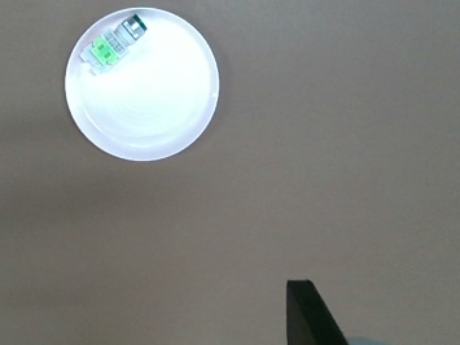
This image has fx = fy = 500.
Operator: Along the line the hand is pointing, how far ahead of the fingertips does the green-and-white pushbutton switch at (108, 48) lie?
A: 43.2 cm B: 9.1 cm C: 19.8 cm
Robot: A
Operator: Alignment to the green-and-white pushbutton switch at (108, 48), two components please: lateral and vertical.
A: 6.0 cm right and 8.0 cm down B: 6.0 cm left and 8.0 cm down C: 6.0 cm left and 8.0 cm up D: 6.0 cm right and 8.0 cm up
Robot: C
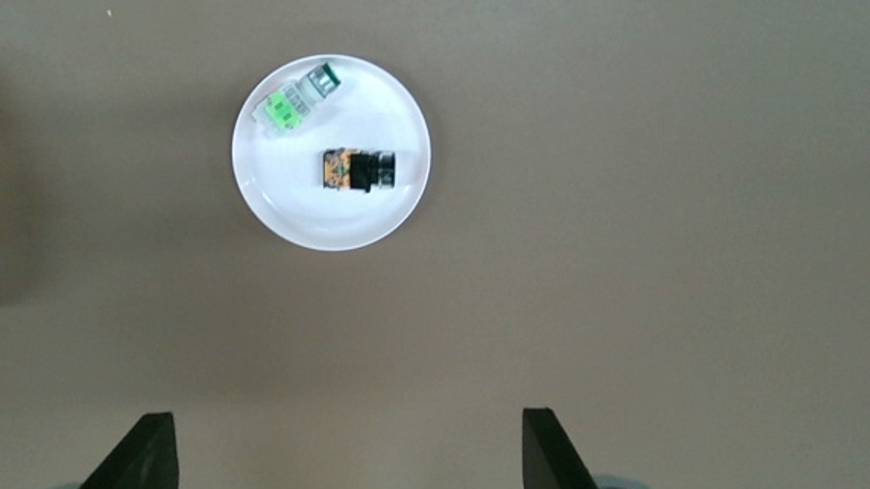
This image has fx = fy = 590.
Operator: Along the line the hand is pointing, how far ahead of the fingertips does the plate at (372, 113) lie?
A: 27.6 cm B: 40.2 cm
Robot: B
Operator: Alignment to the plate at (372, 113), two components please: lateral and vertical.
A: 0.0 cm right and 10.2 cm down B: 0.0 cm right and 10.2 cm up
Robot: B
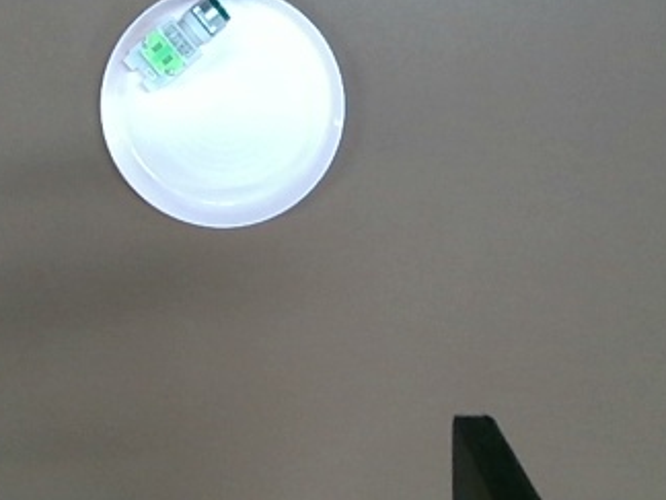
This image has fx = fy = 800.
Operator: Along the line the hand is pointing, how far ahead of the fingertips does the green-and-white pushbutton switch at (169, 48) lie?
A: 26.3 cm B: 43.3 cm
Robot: B
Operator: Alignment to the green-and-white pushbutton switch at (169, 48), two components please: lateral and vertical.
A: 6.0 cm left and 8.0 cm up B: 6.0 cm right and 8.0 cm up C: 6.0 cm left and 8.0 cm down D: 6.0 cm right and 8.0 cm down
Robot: A
